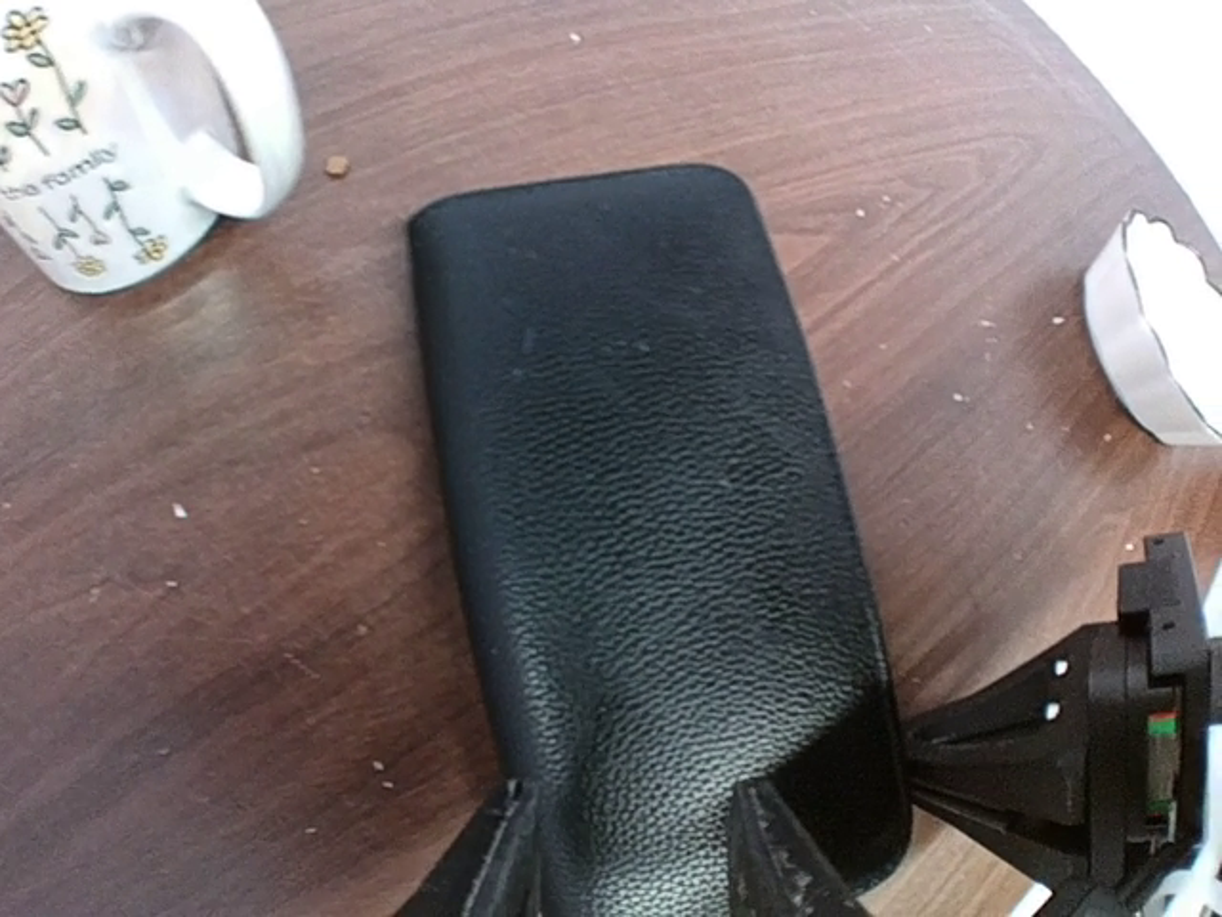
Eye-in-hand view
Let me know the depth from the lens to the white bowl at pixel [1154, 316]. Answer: 0.237 m
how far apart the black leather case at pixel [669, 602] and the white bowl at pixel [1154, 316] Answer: 0.287 m
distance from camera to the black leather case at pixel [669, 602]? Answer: 0.149 m
